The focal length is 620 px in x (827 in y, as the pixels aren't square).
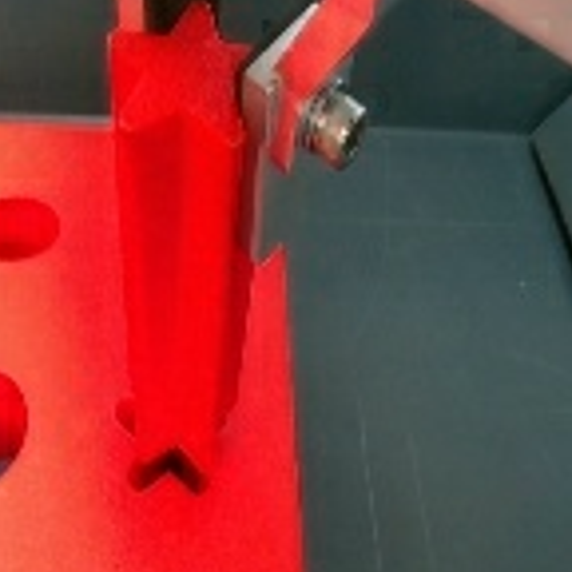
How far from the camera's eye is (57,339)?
0.22m

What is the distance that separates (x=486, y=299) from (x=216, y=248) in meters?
0.23

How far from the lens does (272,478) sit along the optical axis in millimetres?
205

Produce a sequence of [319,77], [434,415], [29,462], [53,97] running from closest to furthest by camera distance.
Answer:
[319,77]
[29,462]
[434,415]
[53,97]

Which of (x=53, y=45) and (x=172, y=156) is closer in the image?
(x=172, y=156)

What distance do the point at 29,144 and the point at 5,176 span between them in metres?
0.02

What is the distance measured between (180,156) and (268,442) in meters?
0.11

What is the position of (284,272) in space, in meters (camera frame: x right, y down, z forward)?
(-0.001, -0.004, 0.251)

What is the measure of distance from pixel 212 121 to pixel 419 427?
0.19m

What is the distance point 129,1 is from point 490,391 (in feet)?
0.75

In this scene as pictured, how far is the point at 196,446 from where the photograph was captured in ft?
0.58

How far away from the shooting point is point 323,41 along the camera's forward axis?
0.356 feet

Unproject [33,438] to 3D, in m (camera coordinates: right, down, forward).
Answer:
(-0.084, 0.038, 0.196)

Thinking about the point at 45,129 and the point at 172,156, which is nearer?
the point at 172,156

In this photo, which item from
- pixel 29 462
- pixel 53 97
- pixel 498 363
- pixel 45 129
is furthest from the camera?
pixel 53 97

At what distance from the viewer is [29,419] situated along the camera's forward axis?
19.9cm

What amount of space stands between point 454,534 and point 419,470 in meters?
0.02

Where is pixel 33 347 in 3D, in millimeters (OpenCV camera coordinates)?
(-91, 17, 213)

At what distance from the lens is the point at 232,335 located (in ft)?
0.52

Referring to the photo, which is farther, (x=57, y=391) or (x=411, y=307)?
(x=411, y=307)

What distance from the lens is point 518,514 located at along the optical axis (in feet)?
0.89

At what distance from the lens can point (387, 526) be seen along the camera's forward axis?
0.26 metres

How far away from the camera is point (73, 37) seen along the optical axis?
32.7 centimetres
